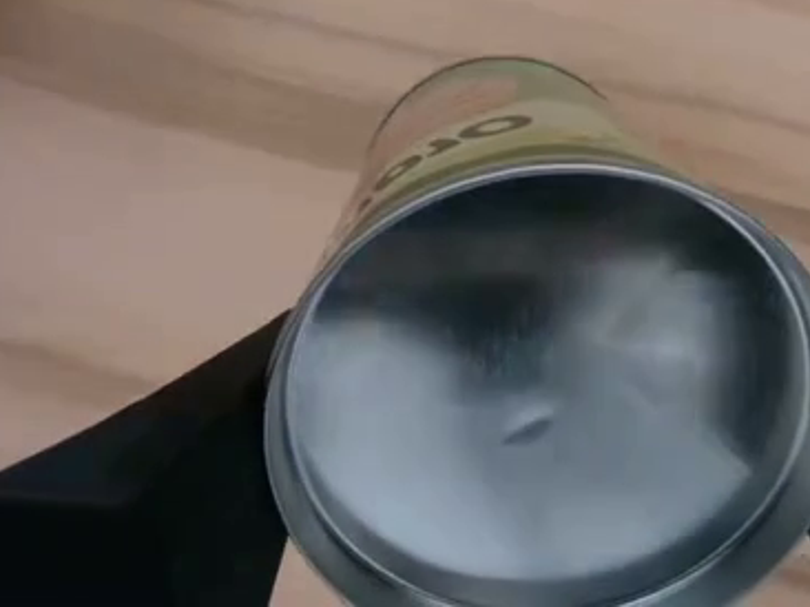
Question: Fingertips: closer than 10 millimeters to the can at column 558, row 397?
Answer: no

